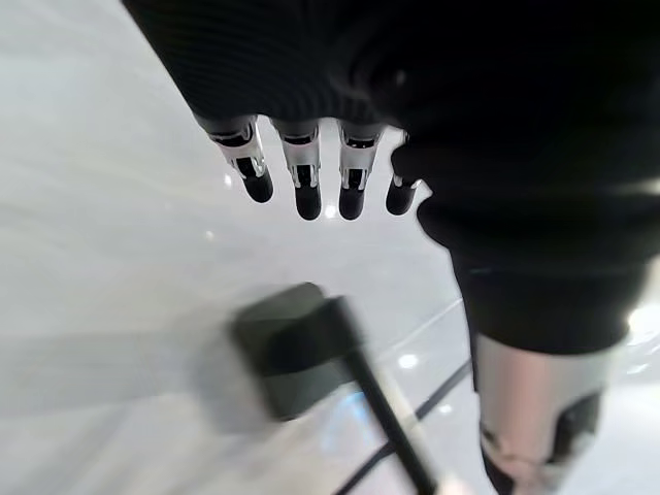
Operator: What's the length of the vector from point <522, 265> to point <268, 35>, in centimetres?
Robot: 6.4 cm
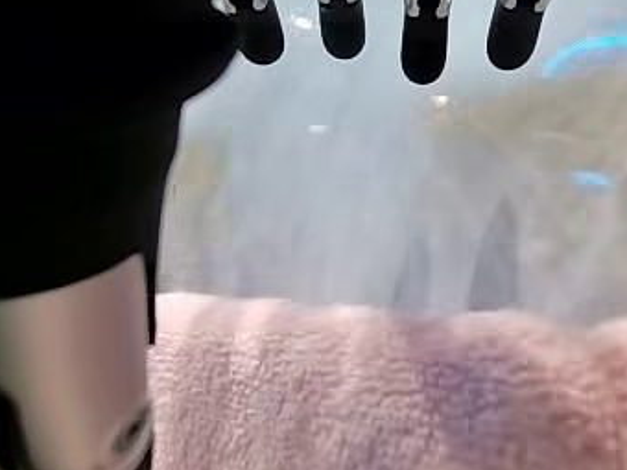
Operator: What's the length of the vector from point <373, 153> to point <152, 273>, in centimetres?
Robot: 18.8 cm
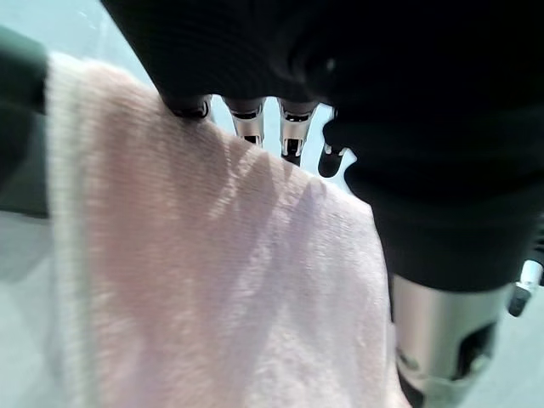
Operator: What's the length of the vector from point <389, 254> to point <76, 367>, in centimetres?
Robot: 13.0 cm
